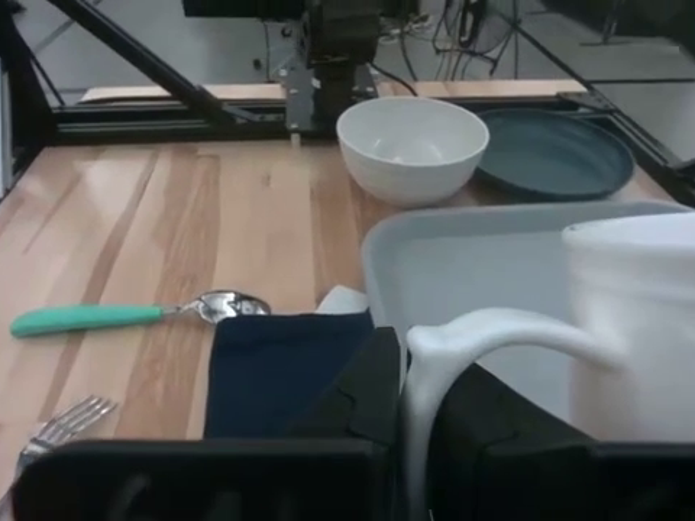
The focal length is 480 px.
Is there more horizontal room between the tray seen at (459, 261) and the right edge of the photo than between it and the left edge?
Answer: No
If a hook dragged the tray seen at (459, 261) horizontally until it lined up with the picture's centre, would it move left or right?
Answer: Left
